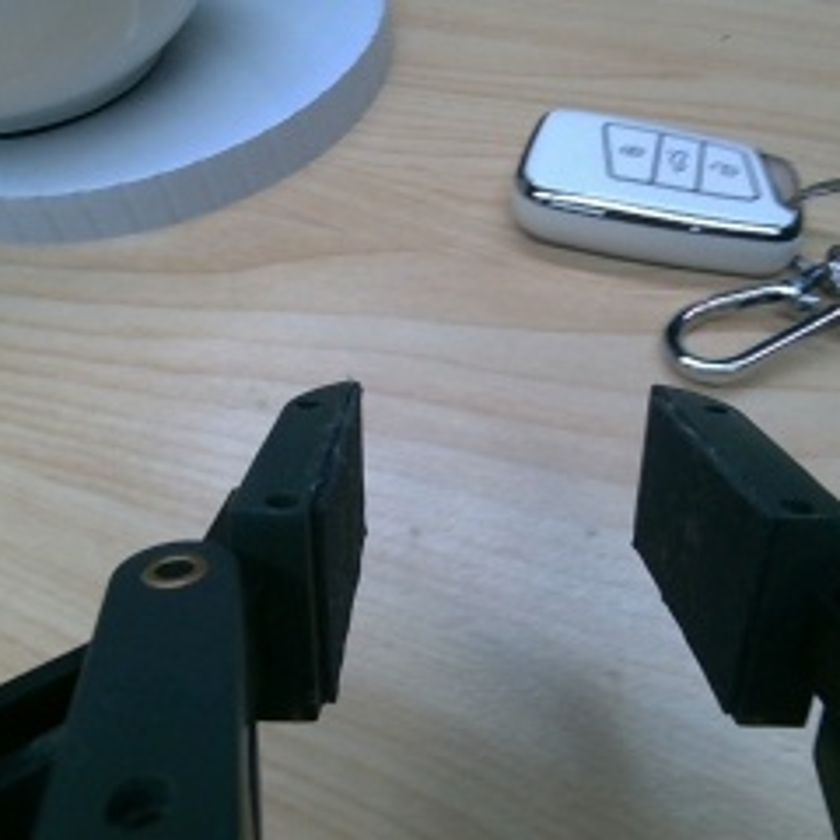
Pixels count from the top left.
Depth to the key fob at <645, 190>, please. Answer in a sentence.
In camera coordinates, the key fob at <645, 190> has a depth of 0.173 m.

Along whichever side is longest, how long is the key fob at <645, 190>? Answer in a sentence.
Lengthwise, the key fob at <645, 190> comes in at around 0.064 m.

